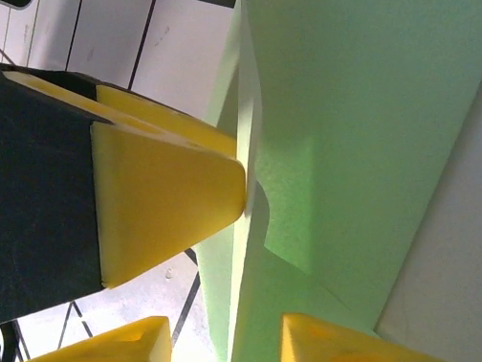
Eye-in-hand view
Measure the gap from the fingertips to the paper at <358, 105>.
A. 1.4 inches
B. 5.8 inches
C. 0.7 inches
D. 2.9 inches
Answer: D
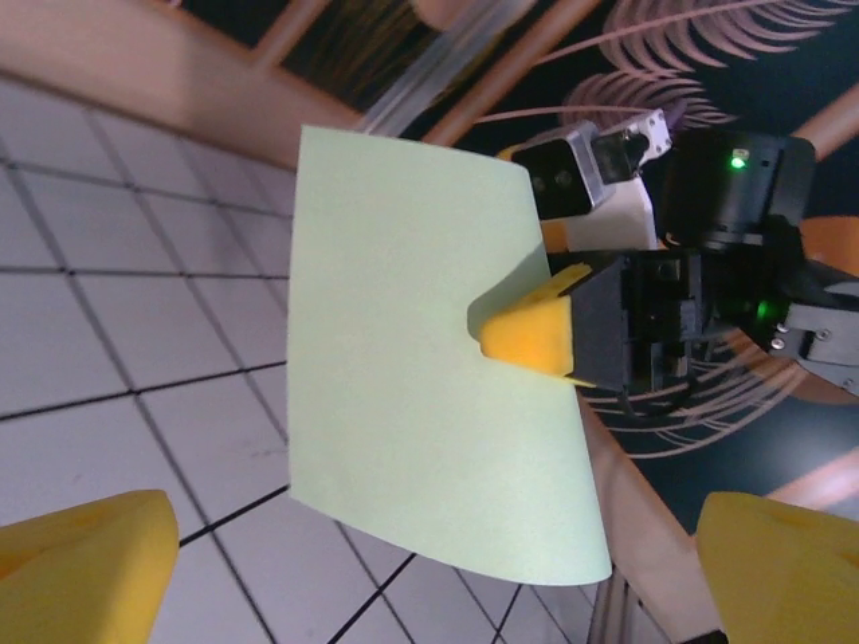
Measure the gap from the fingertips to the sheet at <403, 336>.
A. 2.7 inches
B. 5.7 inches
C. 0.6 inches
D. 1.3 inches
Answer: B
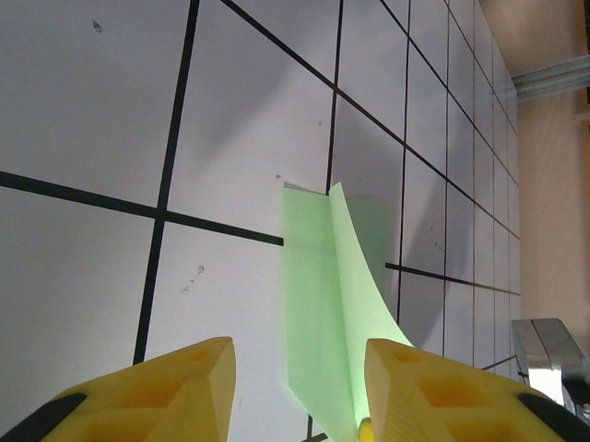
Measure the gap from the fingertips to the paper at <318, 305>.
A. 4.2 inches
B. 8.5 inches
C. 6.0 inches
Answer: A
